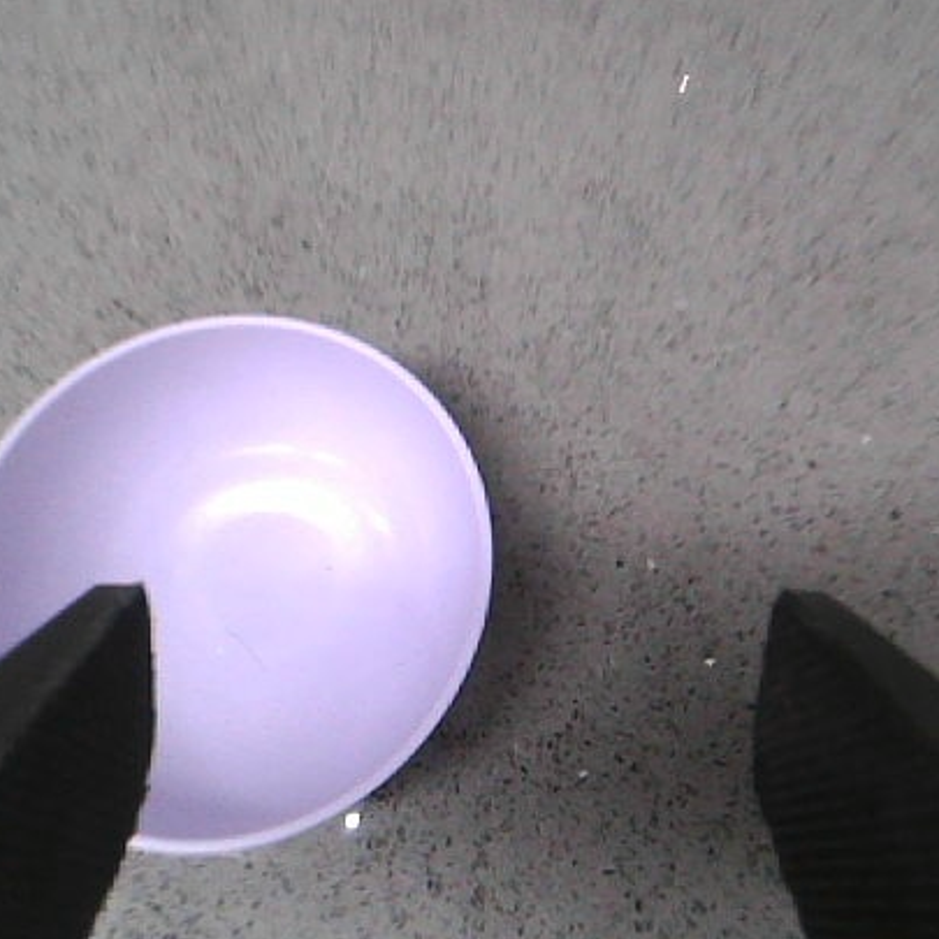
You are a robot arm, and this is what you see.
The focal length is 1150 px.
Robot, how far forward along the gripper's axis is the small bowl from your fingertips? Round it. About 20 centimeters
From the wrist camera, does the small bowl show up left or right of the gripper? Left
